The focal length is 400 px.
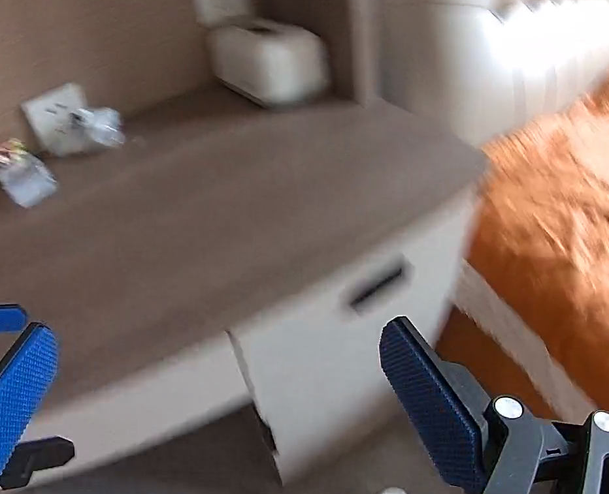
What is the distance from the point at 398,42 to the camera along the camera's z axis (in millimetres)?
632

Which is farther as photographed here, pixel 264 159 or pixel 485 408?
pixel 264 159

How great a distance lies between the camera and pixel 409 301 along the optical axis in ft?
1.584

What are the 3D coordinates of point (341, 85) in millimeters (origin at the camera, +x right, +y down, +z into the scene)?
(57, -216, 517)

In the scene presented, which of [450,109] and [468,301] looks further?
[468,301]

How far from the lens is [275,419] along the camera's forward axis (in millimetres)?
468

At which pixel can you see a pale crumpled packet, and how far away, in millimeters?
(25, 181), 431 millimeters

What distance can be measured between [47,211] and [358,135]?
14.58 inches

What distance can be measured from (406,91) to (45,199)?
2.003 ft

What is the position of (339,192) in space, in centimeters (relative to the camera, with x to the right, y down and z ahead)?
(3.4, -5.1, 37.8)

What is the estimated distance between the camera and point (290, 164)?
41.5 centimetres

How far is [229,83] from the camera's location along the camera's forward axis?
559mm

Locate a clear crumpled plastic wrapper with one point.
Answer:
[103,128]

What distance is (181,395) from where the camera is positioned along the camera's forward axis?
30.1 centimetres

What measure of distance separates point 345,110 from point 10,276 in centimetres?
43.6

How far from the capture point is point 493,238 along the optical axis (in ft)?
2.309

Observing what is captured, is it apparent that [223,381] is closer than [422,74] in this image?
Yes

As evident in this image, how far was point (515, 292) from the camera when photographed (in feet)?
2.164

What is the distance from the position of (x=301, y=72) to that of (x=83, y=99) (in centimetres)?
31.9
